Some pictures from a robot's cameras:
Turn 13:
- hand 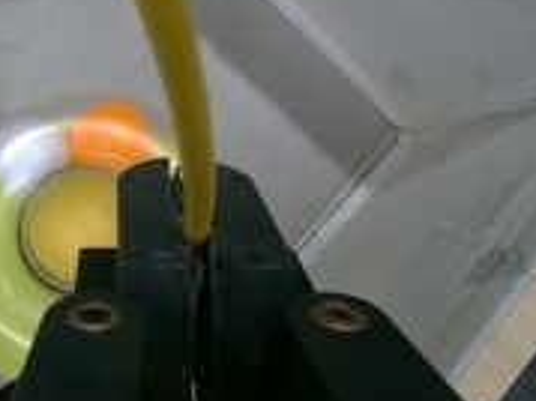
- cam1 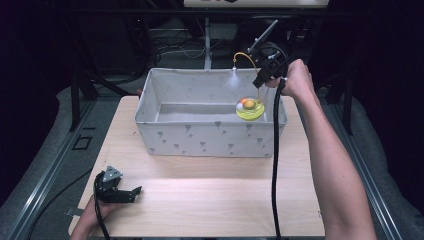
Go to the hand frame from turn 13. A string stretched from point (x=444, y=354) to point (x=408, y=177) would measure 181 mm.
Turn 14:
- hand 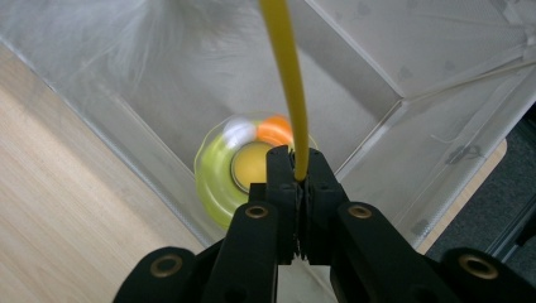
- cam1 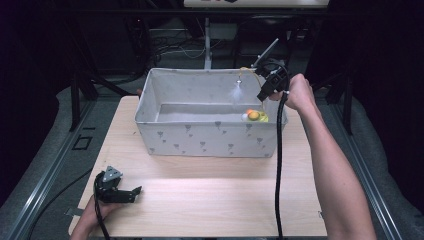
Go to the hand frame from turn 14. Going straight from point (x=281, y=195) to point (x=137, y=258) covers 315 mm.
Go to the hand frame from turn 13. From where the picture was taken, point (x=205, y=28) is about 414 mm away.
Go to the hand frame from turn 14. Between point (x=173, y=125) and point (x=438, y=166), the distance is 283 mm.
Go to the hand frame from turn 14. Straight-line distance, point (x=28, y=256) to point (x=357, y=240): 408 mm.
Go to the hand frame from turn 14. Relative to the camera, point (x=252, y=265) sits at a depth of 55 mm.
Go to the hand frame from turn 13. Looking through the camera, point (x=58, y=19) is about 385 mm away.
